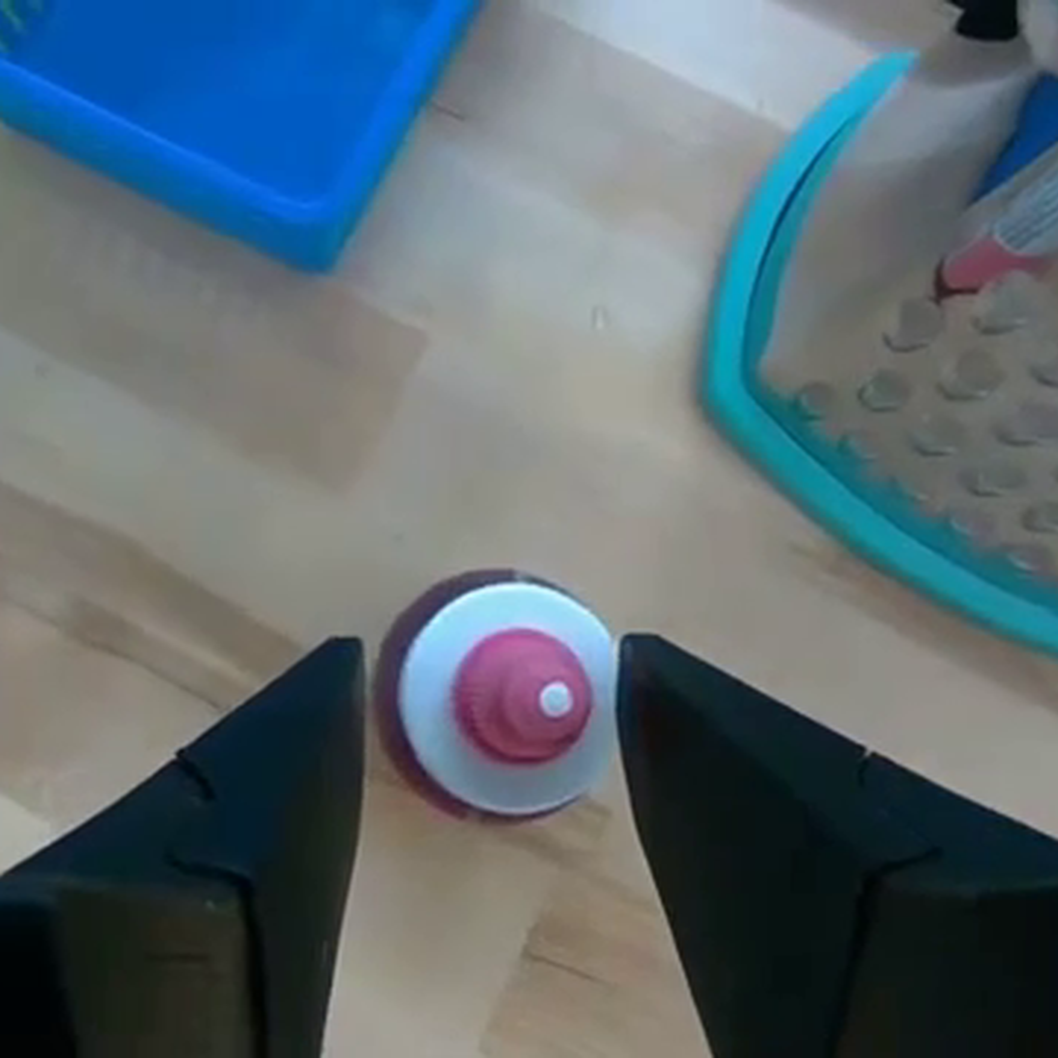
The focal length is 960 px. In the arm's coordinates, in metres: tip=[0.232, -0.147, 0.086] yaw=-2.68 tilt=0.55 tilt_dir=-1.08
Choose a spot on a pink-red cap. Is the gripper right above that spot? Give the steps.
Pink-red cap: pixel (498, 692)
Spot straight below the gripper: (515, 690)
Offset right in the image ≈ -0.004 m
Offset up in the image ≈ 0.000 m
Image right, in the arm's axes = (cos(yaw), sin(yaw)) = (cos(-2.68), sin(-2.68)) = (-0.895, -0.445)
Image up, in the arm's axes = (-sin(yaw), cos(yaw)) = (0.445, -0.895)
Move = offset right · image right + offset up · image up = -0.004 · (-0.895, -0.445) + 0.000 · (0.445, -0.895) = (0.004, 0.002) m
Target = tip + move = (0.232, -0.147) + (0.004, 0.002) = (0.236, -0.145) m
Length of the move = √(0.004² + 0.002²) = 0.004 m
Lined up (within 0.02 m)? 0.004 < 0.02, so yes
